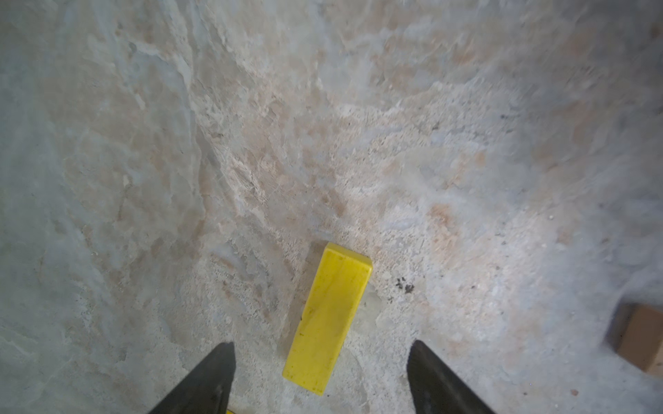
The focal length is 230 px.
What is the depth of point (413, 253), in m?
0.131
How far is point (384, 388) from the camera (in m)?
0.147
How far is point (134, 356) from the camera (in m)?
0.175
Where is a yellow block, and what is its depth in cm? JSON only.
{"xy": [346, 268], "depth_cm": 12.4}
